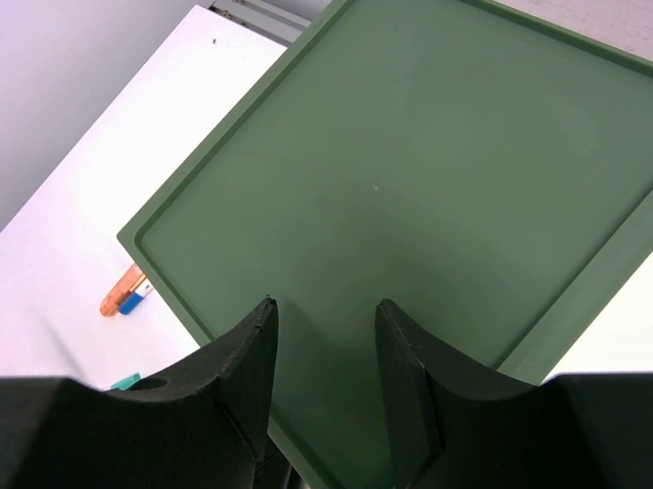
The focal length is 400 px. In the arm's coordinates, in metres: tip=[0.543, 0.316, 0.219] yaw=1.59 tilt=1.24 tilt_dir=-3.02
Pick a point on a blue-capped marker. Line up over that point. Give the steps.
Blue-capped marker: pixel (128, 303)
Where the gripper would land: (334, 313)
Gap right in the image ≈ -0.310 m
Gap up in the image ≈ 0.076 m
Image right, in the arm's axes = (cos(yaw), sin(yaw)) = (cos(1.59), sin(1.59)) = (-0.019, 1.000)
Image up, in the arm's axes = (-sin(yaw), cos(yaw)) = (-1.000, -0.019)
Move = gap right · image right + gap up · image up = -0.310 · (-0.019, 1.000) + 0.076 · (-1.000, -0.019) = (-0.070, -0.311) m
New position = tip + move = (0.543, 0.316) + (-0.070, -0.311) = (0.473, 0.005) m
Length of the move = √((-0.070)² + (-0.311)²) = 0.319 m
Already lined up (within 0.02 m)? 0.319 ≥ 0.02, so no
